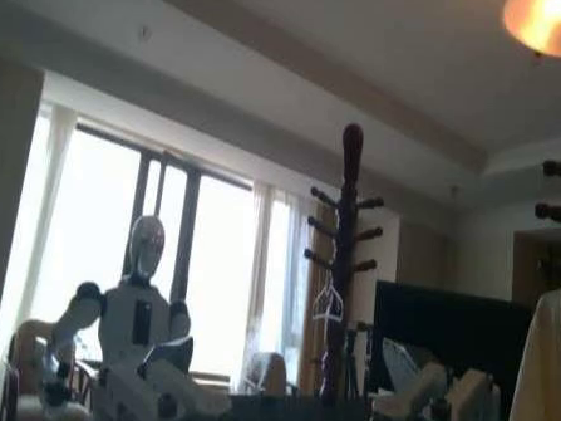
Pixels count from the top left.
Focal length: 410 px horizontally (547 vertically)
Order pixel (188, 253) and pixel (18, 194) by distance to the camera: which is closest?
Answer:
Pixel (18, 194) is nearer.
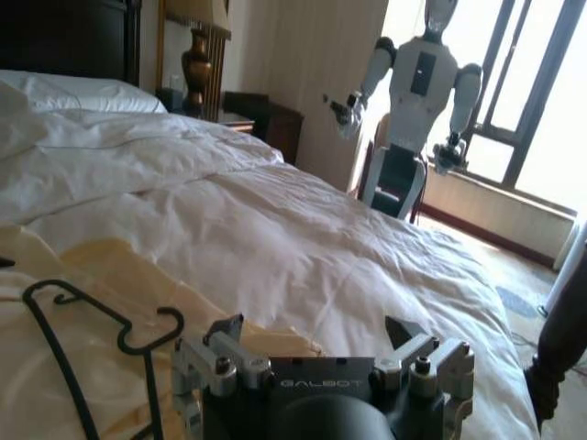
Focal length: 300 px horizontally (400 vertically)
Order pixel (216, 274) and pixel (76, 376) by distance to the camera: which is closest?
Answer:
Pixel (76, 376) is nearer.
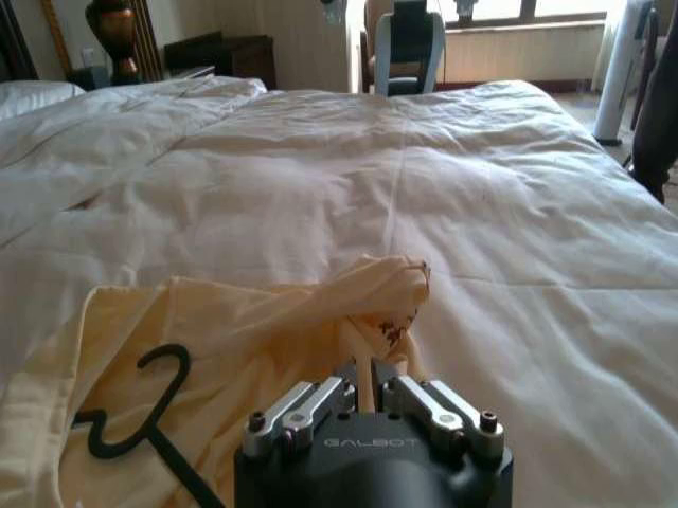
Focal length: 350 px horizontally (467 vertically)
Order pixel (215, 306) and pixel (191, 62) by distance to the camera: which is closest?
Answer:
Pixel (215, 306) is nearer.
